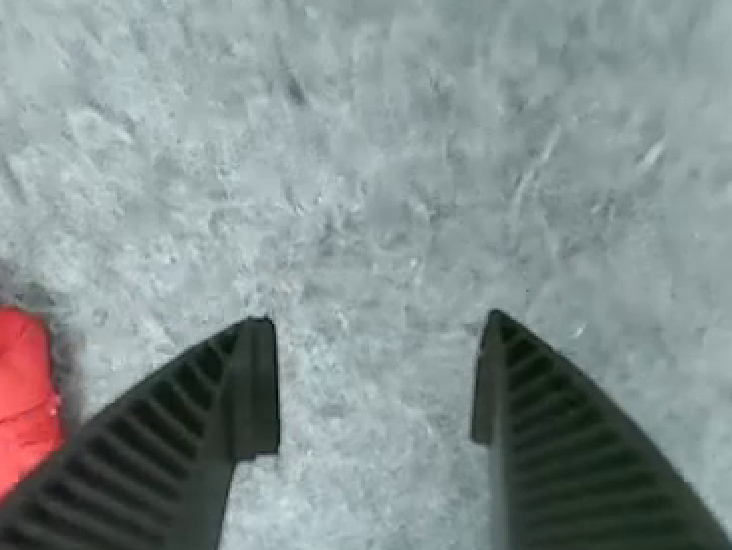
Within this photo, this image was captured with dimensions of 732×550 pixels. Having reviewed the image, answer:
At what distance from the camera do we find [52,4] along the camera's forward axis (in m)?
0.196

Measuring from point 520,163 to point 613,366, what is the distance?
2.31 inches

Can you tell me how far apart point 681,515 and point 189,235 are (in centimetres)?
14.8

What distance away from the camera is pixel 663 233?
0.219m

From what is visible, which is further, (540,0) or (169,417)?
(540,0)

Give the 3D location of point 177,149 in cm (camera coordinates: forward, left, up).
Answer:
(20.9, 4.5, 3.0)

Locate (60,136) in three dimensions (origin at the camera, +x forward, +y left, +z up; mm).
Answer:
(207, 72, 33)

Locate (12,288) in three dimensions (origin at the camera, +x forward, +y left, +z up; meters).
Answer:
(0.220, 0.088, -0.003)

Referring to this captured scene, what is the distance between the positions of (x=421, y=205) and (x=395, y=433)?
0.204 ft

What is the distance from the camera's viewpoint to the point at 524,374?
0.386 ft

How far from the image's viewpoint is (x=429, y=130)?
0.208 meters

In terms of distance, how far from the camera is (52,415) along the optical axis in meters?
0.219

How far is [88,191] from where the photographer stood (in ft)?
0.695

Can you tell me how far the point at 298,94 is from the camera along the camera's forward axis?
0.204 meters

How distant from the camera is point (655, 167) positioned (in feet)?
0.698

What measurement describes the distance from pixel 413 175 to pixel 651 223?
5.8 cm

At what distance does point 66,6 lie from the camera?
0.196m

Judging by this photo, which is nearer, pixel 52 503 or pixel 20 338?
pixel 52 503

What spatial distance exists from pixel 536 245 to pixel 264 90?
75 millimetres

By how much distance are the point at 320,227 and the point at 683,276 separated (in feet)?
0.293
